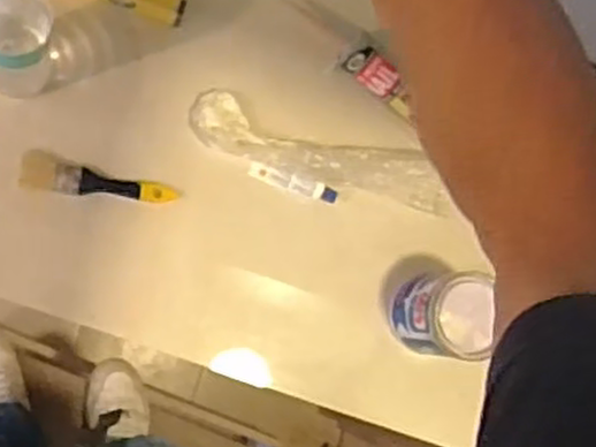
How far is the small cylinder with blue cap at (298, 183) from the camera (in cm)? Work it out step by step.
Opposite edges: (248, 168), (337, 199)
True span ≈ 11.7 cm
Span in pixels = sqrt((337 - 248)^2 + (199 - 168)^2) = 94 px
Focal length ≈ 830 px
Distance from the camera = focal length * true span / span in pixels = 830 * 11.7 / 94 = 103.3 cm
